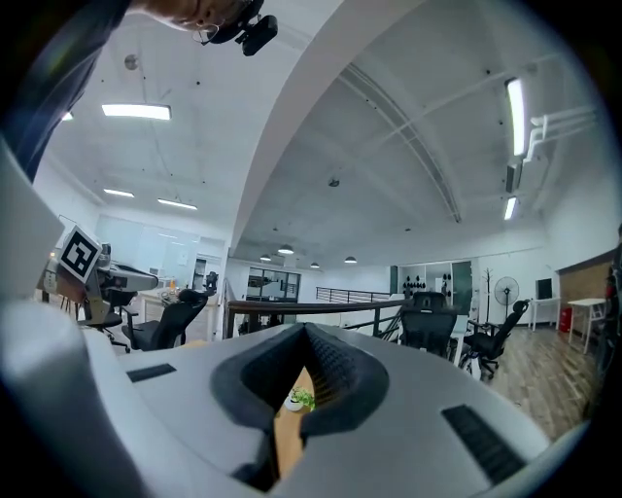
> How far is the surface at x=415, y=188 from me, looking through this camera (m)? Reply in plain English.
2.87 m, roughly.
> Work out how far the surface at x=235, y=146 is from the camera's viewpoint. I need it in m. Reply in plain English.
The surface at x=235, y=146 sits about 2.33 m away.
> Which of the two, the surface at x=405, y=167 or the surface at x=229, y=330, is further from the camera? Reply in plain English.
The surface at x=405, y=167 is deeper.
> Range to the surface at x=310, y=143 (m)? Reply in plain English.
It's 2.26 m away.
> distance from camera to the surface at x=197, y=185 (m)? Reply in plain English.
Roughly 3.46 m from the viewpoint.
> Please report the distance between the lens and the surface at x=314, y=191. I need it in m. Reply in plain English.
The depth is 3.59 m.
